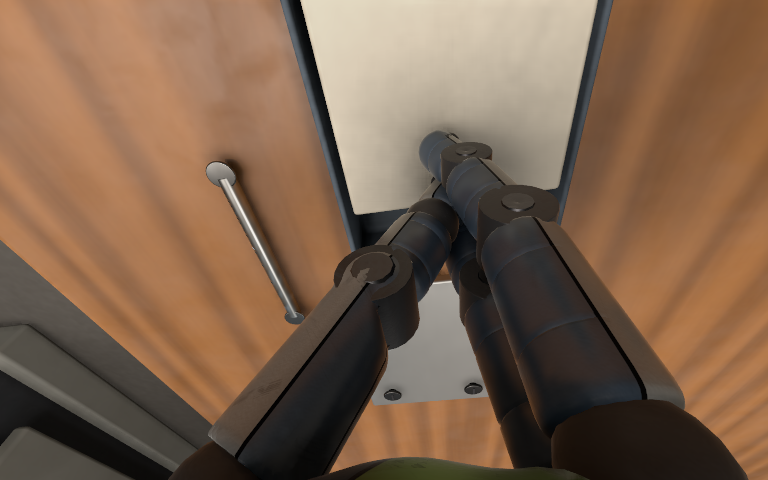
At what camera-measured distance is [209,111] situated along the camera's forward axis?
0.159 m

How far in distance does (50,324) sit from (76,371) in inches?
14.17

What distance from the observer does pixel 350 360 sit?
0.062 m

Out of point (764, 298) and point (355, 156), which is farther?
point (764, 298)

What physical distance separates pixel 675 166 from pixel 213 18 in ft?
0.816

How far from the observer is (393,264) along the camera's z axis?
7.7 cm

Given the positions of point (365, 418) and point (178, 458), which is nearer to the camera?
point (365, 418)

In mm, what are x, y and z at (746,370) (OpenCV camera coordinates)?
(361, 130, 314)

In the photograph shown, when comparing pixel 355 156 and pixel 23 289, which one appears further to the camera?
pixel 23 289

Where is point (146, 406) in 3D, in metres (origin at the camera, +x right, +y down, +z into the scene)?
(-1.640, 1.150, 2.175)

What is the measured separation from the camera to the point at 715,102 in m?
0.158

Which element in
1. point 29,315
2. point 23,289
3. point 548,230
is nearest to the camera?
point 548,230

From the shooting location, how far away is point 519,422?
60mm

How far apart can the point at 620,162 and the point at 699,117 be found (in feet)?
0.126

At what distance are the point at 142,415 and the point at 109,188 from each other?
2767 millimetres

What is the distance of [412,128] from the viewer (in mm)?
125

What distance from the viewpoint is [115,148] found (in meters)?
0.171

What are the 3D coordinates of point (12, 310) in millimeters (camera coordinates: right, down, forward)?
(-1825, 346, 1548)

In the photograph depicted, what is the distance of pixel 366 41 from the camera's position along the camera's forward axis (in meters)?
0.107

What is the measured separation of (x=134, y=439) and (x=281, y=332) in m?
2.703

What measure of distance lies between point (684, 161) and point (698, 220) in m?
0.052

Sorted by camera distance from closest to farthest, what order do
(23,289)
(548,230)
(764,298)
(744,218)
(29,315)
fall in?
(548,230) → (744,218) → (764,298) → (23,289) → (29,315)

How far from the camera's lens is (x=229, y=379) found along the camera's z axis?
32.0 cm
